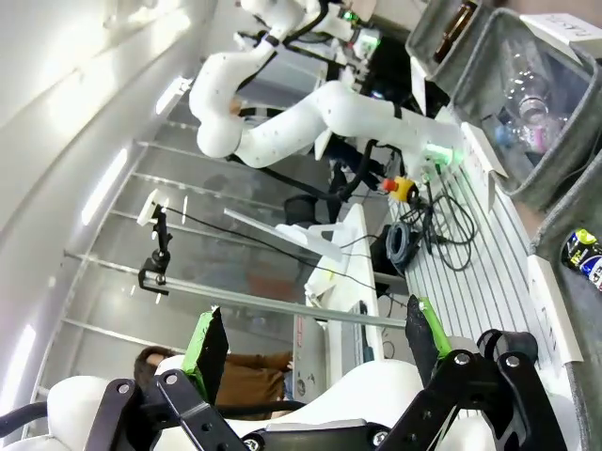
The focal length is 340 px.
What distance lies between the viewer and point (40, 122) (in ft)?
5.540

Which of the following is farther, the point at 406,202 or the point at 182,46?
the point at 182,46

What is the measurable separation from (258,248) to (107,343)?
1.761 meters

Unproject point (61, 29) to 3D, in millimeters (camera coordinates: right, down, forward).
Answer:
(-1526, -1294, 1511)

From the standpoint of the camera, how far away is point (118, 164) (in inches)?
121.10

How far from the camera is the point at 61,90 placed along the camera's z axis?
1.795 meters

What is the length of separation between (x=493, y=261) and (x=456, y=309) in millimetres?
154

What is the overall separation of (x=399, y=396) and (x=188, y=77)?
16.782 feet

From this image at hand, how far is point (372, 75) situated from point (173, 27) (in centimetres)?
280.7

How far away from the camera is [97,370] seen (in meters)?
2.372

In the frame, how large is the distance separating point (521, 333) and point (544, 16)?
52.8 cm

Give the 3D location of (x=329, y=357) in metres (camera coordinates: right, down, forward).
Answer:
(0.097, 0.421, 1.096)

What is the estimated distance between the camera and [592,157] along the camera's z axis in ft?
1.007

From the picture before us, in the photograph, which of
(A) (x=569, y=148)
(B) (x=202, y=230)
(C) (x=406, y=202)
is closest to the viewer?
(A) (x=569, y=148)

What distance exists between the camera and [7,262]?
1678mm

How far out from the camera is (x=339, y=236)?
1264 mm

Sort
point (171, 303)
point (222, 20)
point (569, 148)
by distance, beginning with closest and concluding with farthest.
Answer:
1. point (569, 148)
2. point (171, 303)
3. point (222, 20)

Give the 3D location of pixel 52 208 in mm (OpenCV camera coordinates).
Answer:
(-1895, -183, 2126)

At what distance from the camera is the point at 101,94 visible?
2.349 meters

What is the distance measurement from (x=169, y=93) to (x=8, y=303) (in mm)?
3188

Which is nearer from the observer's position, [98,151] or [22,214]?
[22,214]

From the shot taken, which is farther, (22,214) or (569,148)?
(22,214)

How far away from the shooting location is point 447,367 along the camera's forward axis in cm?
9.2
